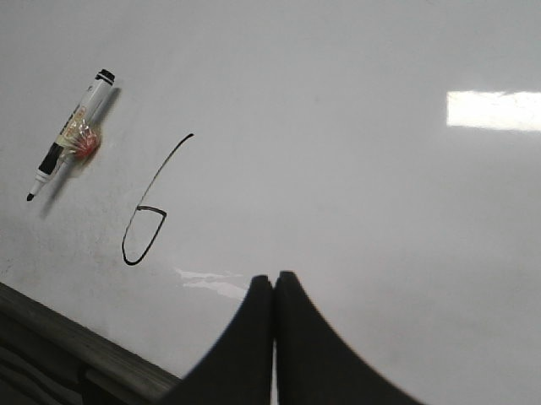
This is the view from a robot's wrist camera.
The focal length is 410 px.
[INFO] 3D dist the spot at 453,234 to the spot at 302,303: 15.5 centimetres
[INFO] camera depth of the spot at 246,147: 30.9 centimetres
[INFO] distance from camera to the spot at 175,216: 32.1 centimetres
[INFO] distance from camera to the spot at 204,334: 27.7 centimetres
